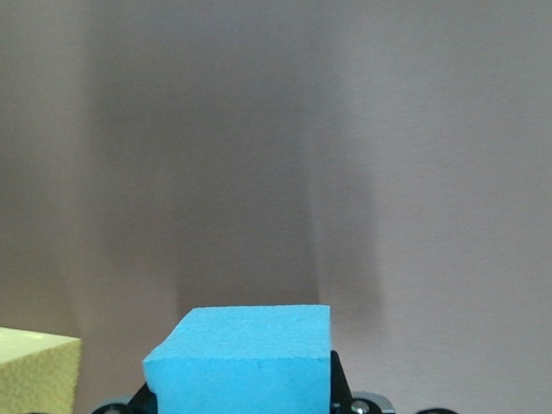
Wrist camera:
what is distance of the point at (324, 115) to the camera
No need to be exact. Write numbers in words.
Twenty-one centimetres
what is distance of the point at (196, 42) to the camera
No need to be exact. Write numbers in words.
Twenty-three centimetres
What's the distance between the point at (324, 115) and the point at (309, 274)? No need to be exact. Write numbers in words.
Eight centimetres
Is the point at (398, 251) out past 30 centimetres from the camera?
No
